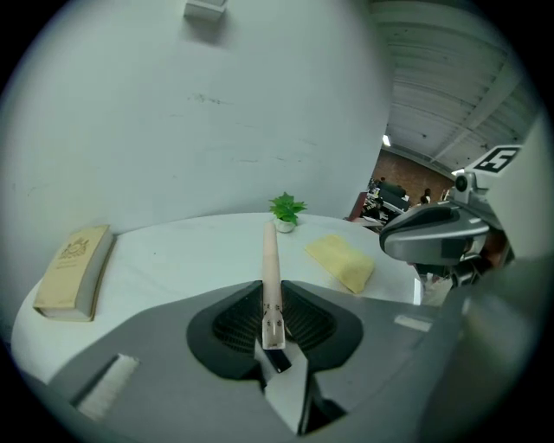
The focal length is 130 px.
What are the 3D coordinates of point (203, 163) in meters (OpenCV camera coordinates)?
(-0.183, -0.145, 0.304)

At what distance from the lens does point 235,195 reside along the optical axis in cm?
41.2

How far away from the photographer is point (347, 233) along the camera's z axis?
1.450ft

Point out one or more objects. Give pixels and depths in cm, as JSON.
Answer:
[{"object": "slim beige makeup stick", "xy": [270, 252], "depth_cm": 14.6}]

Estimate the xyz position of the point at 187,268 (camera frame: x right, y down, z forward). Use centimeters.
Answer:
(-16.6, 9.6, 21.6)

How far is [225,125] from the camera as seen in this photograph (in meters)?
0.286

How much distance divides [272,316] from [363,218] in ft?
6.134

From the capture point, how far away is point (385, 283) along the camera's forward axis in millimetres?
260

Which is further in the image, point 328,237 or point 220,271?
point 328,237

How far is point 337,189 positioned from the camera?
900 mm

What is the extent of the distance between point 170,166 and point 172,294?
0.915ft

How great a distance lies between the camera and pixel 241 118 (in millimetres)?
301

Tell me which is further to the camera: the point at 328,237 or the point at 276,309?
the point at 328,237

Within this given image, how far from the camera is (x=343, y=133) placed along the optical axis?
621 millimetres

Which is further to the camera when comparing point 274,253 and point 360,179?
point 360,179

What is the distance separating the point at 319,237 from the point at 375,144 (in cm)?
142.8

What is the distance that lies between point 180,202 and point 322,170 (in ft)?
2.168

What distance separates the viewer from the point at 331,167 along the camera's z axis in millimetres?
707
